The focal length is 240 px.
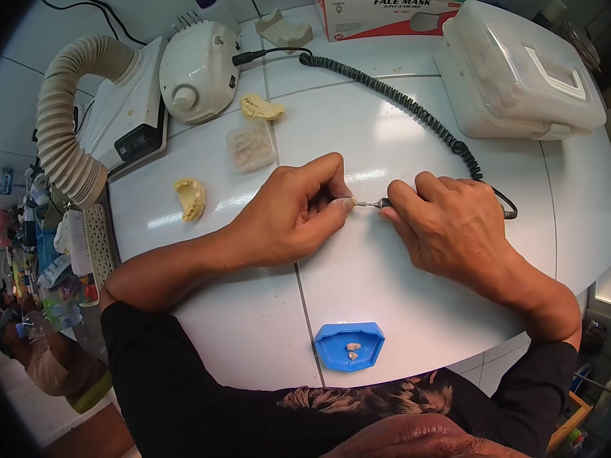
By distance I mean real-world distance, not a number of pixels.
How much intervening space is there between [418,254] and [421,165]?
0.363 feet

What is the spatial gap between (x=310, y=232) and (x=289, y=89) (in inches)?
7.76

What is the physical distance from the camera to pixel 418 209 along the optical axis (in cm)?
18.7

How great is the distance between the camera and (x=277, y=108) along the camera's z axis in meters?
0.249

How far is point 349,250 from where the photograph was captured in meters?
0.260

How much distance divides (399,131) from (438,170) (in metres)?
0.066

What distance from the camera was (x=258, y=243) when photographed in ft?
0.647

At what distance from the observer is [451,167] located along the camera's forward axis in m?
0.236

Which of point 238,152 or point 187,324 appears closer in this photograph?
point 238,152

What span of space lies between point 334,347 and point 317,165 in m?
0.211

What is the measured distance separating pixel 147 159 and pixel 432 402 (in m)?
0.533

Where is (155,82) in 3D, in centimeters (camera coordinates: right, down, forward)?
(-21.6, -20.1, 23.0)

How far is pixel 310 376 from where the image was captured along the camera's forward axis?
0.276 m

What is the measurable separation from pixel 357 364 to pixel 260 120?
32.3 centimetres

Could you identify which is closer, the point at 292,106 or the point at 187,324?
the point at 292,106

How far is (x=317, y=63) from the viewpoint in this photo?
24.9 cm

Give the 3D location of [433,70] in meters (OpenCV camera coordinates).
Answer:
(0.171, -0.216, 0.230)

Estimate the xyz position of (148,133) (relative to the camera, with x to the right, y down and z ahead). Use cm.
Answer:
(-21.4, -12.5, 24.4)

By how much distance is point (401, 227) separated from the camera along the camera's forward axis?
0.699 ft

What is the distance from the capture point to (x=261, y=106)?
0.850 ft
